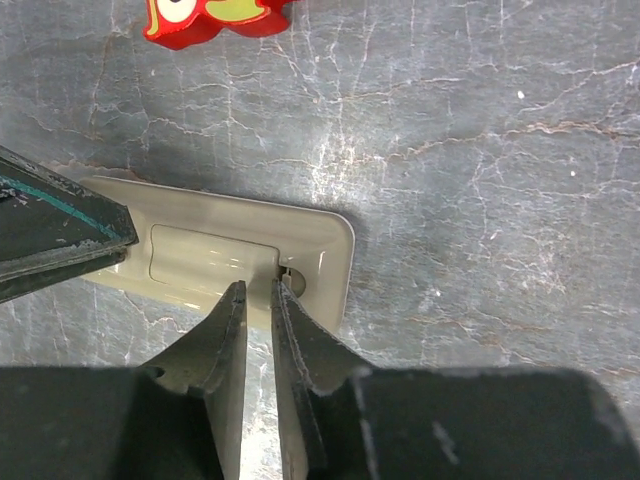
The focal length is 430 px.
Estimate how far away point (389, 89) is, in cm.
15.1
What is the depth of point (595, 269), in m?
0.14
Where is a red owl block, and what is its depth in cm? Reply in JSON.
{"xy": [186, 20], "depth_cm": 15.8}
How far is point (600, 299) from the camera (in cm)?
13.6
